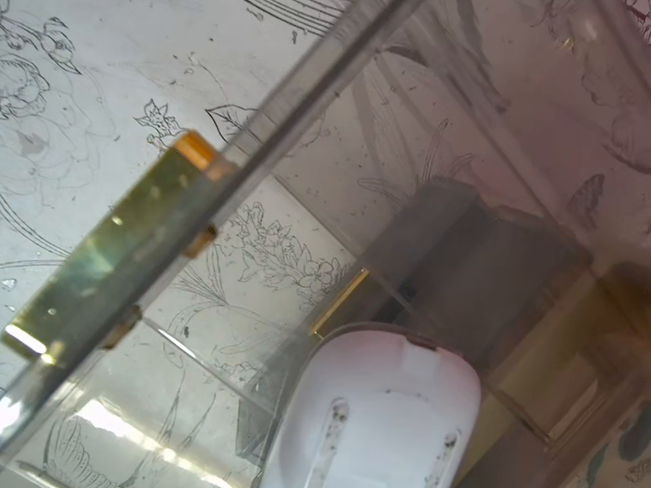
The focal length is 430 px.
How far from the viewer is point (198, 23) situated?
10.34 inches

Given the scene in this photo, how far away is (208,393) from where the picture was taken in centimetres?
31.0

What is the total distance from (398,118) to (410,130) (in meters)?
0.011

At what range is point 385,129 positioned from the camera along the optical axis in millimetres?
287

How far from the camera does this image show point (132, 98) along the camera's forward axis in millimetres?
267

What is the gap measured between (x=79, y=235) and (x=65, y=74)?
0.265ft

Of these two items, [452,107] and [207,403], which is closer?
[452,107]

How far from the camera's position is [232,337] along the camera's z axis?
30.3 centimetres

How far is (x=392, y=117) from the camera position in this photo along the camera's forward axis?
0.286 m

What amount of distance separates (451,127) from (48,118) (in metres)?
0.233

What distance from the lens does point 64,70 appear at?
0.856 feet

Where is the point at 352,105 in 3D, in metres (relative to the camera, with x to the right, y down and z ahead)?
(0.020, -0.081, 0.281)

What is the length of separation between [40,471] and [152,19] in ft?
0.883

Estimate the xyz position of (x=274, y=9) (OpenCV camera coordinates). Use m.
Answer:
(-0.026, -0.124, 0.265)

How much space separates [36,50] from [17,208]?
79mm

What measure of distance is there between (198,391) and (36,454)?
0.102 metres

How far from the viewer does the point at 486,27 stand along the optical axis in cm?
28.1

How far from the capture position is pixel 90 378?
0.975ft

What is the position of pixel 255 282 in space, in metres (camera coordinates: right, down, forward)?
(-0.043, 0.025, 0.297)
